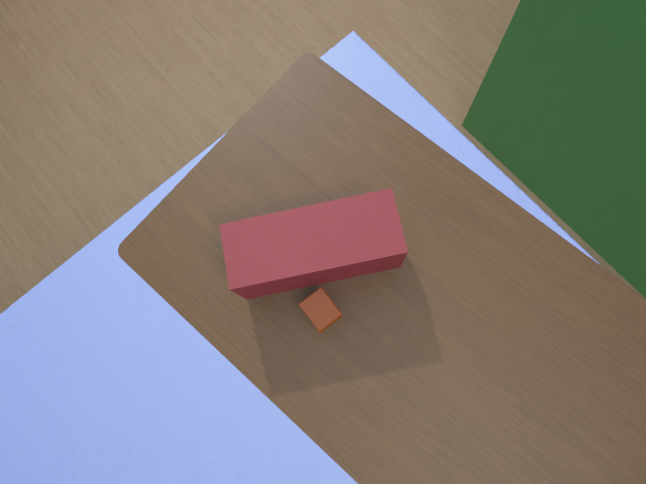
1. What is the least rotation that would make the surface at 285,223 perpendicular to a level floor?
Approximately 90°.
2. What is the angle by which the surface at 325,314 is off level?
Approximately 0°.
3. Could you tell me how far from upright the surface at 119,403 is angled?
Approximately 90°.
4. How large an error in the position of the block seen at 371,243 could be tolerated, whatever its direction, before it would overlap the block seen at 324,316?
Approximately 0.5 cm.
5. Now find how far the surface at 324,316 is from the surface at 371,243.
Approximately 6.5 cm.
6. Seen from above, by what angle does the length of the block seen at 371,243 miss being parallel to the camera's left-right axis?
Approximately 11°.
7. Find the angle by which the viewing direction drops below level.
Approximately 76°.
